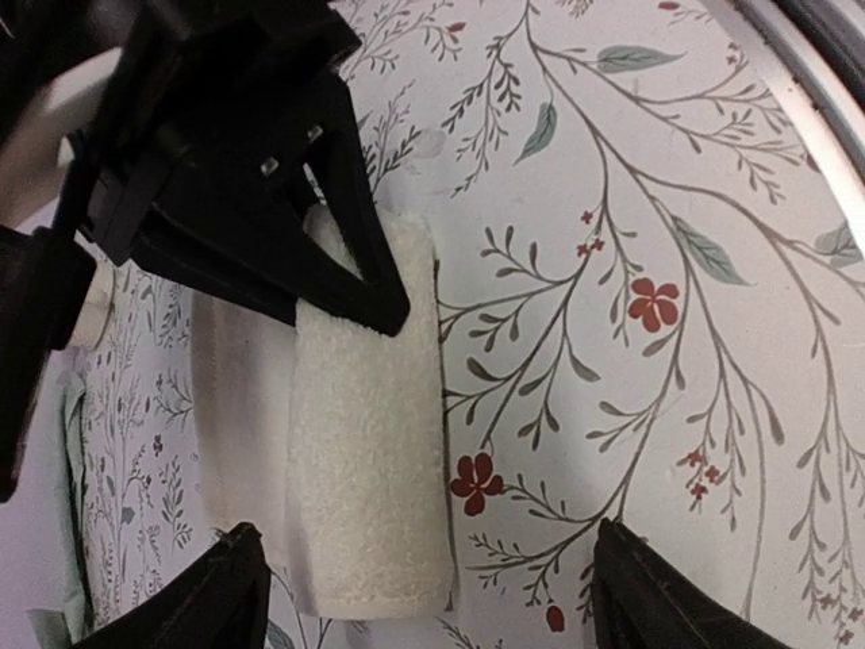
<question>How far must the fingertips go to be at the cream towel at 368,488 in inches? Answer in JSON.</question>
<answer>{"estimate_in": 1.2}</answer>
